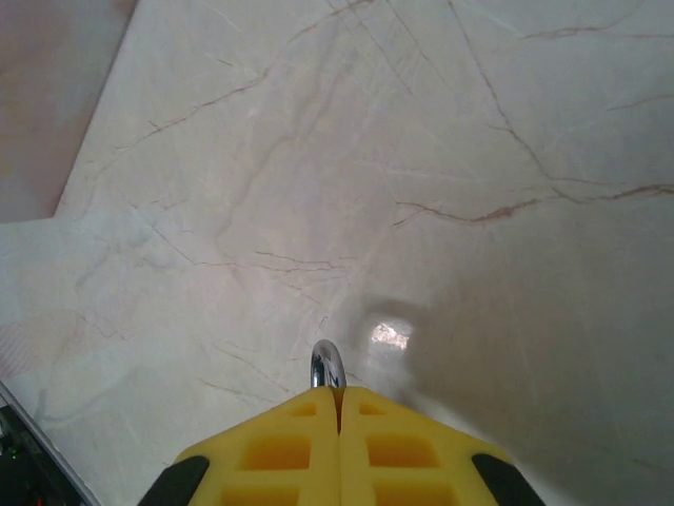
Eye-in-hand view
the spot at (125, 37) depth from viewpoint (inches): 6
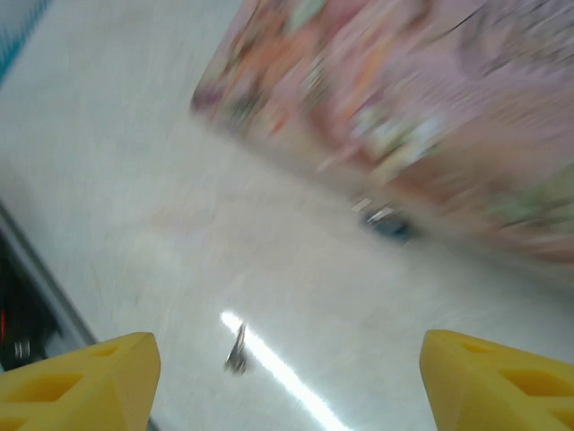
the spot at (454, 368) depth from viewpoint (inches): 3
